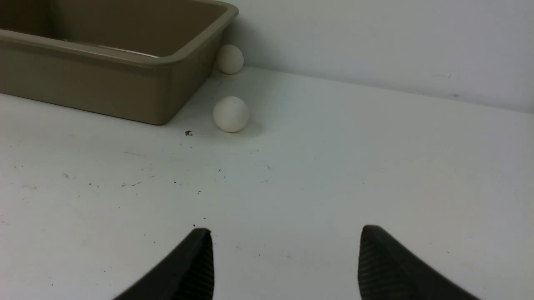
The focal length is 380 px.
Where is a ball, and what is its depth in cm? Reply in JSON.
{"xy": [230, 109], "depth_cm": 41.0}
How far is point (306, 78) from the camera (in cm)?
57.1
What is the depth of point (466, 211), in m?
0.37
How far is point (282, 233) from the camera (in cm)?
31.9
